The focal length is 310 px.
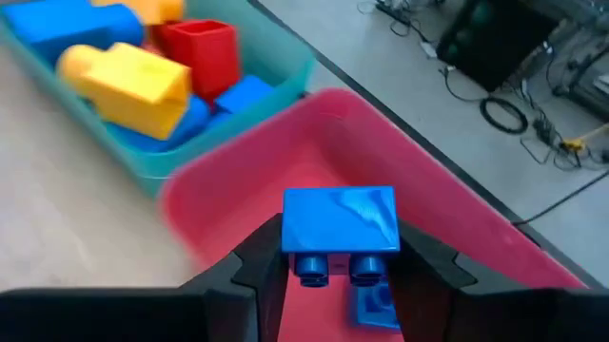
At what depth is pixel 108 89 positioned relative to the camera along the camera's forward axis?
0.145 metres

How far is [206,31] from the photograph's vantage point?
0.601 ft

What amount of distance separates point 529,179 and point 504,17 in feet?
2.964

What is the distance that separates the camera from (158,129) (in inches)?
6.45

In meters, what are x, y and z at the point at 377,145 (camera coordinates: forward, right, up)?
(0.191, 0.044, 0.017)

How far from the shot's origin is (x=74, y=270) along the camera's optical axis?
15.7 centimetres

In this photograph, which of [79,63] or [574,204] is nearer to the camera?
[79,63]

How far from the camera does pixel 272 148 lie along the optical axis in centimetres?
17.5

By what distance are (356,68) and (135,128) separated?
1.718 meters

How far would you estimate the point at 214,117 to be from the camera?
7.84 inches

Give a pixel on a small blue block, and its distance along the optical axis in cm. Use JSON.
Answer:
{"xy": [340, 220], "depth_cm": 8.0}

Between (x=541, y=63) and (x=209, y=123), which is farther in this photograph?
(x=541, y=63)

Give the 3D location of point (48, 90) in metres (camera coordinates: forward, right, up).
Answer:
(0.206, -0.174, 0.056)

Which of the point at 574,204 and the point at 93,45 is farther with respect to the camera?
the point at 574,204

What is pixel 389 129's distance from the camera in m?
0.180

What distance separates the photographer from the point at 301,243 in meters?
0.078

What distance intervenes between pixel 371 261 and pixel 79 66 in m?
0.163

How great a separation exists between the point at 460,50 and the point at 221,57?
2.136 metres
